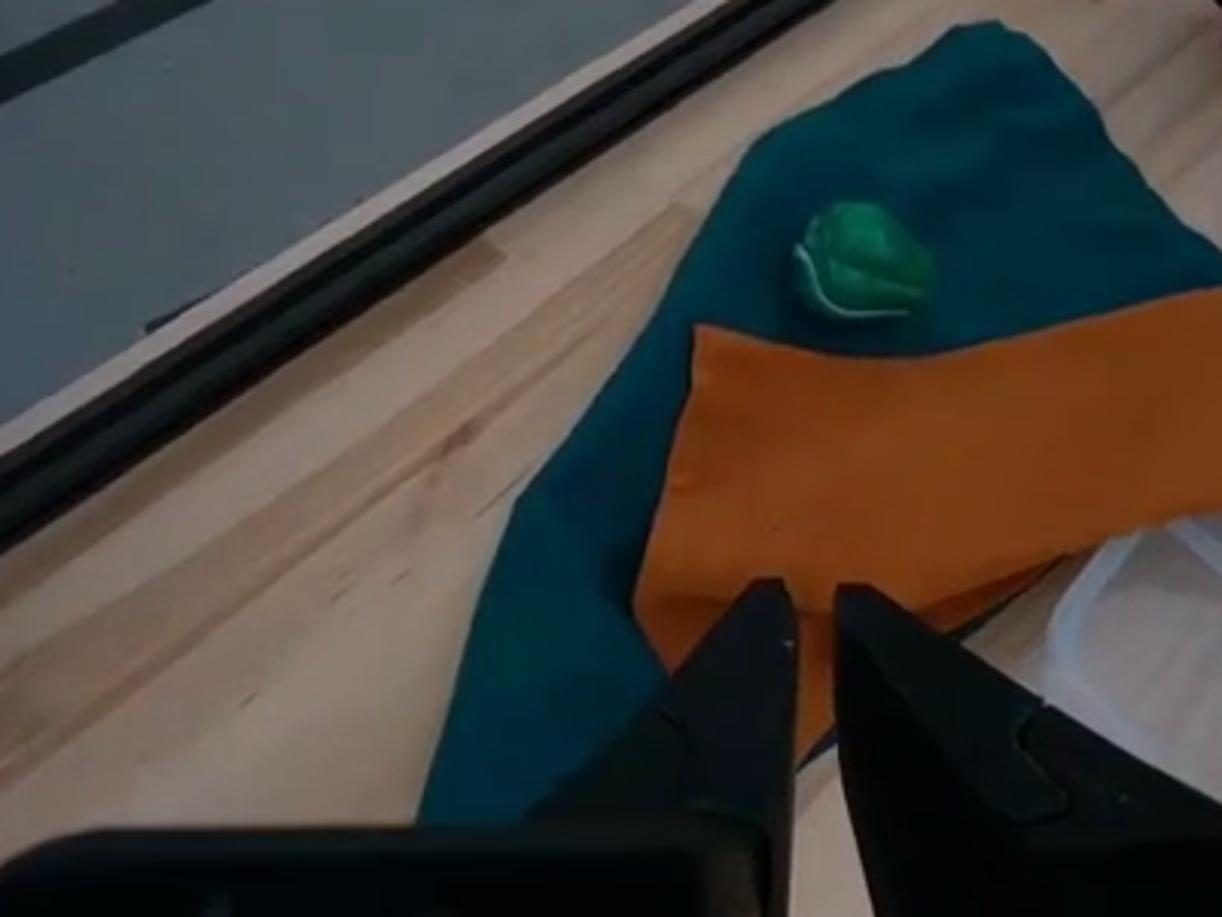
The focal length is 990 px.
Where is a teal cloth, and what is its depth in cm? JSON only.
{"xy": [964, 141], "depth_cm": 46.7}
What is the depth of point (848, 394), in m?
0.404
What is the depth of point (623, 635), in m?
0.332
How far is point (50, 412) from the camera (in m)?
0.340
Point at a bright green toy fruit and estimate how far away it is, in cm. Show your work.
Pixel: (860, 257)
Endpoints: (796, 260), (930, 260)
Size in the image = 930 - 796 = 134 px
Physical size: about 5.5 cm
Depth = focal length * physical size / size in the image = 990 * 5.5 / 134 = 40.6 cm
